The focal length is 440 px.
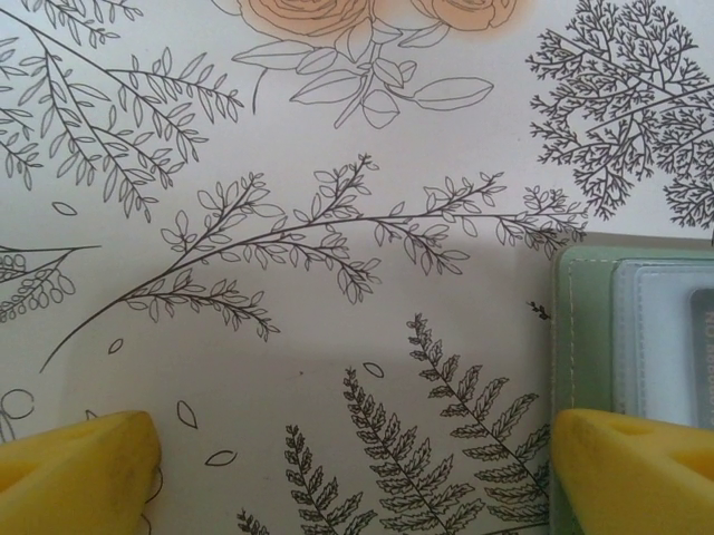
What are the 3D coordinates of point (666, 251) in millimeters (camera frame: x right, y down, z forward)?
(74, -4, 104)

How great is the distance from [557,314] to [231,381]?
0.248 ft

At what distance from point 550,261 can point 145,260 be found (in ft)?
0.31

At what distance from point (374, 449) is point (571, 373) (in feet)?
0.15

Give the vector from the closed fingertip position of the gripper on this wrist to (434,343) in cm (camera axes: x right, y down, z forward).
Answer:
(1.5, -1.7, 0.8)

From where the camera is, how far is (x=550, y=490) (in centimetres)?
9.8

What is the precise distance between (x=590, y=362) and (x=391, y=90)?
0.08 m

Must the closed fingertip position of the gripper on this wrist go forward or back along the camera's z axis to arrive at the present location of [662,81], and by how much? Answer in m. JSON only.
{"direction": "forward", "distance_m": 0.018}

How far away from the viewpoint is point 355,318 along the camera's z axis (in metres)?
0.10

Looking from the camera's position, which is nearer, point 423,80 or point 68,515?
point 68,515

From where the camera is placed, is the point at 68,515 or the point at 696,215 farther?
the point at 696,215

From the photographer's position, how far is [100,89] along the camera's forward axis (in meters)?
0.10

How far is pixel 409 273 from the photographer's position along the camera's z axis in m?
0.10

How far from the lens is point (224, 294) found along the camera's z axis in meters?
0.10

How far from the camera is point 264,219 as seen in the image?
102mm

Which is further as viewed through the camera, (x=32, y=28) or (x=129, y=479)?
(x=32, y=28)

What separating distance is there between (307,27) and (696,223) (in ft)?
0.36

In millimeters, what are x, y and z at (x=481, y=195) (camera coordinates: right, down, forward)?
(29, -18, 106)

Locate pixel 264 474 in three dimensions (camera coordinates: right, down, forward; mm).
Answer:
(-21, 46, 96)

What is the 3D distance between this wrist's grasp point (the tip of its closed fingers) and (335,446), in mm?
10

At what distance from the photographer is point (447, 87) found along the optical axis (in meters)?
0.11

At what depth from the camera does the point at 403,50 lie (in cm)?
10.8

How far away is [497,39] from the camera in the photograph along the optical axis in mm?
110

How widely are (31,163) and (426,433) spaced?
0.362ft

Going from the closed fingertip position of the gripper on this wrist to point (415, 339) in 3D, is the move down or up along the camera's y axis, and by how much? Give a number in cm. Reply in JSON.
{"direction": "up", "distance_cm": 1.8}
